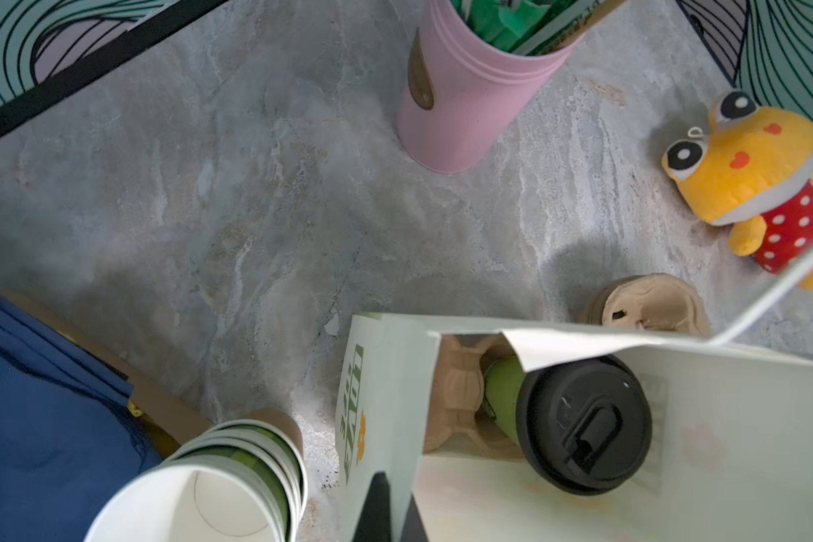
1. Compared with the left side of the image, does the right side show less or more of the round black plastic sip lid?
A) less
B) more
B
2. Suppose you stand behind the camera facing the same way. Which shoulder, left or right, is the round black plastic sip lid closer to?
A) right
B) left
A
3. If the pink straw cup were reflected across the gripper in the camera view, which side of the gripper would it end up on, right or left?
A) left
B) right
A
